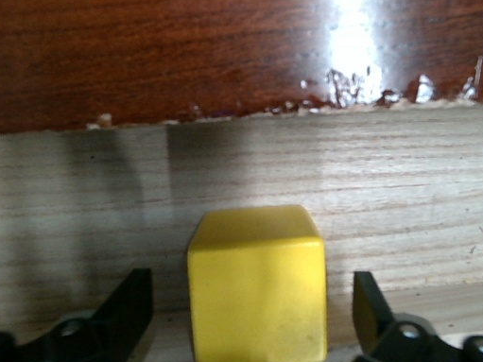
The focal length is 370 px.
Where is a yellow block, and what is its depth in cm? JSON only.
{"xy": [255, 260], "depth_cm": 12.9}
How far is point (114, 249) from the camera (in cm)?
17.3
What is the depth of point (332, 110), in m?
0.09
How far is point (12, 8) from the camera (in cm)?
8.1
